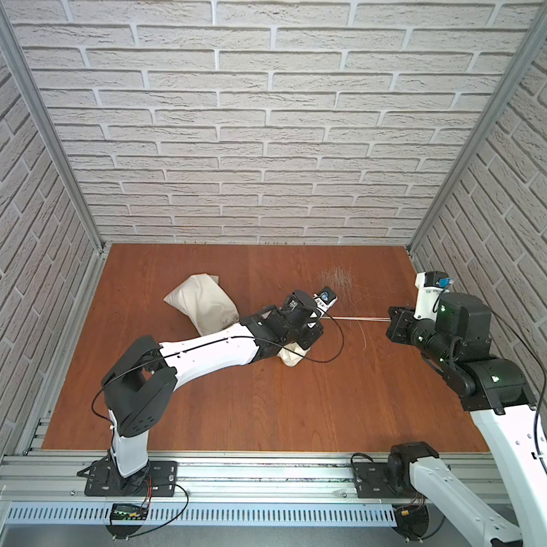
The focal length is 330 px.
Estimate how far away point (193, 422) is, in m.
0.84
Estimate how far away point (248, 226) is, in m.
1.21
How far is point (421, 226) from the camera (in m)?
1.18
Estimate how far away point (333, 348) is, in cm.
97.0
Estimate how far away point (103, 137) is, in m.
0.95
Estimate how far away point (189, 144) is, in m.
0.96
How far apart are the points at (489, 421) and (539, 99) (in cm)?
76.1
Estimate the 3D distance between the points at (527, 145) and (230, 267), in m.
0.85
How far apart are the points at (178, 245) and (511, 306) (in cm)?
101.0
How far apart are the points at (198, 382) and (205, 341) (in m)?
0.41
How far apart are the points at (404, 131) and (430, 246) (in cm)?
44.0
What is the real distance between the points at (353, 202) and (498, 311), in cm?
52.0
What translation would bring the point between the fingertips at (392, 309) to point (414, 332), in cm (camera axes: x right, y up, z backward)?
-1.4, -3.2, 11.7
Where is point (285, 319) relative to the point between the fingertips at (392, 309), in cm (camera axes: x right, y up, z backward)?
-24.0, -1.4, 6.8
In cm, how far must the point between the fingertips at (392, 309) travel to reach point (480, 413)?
28.6
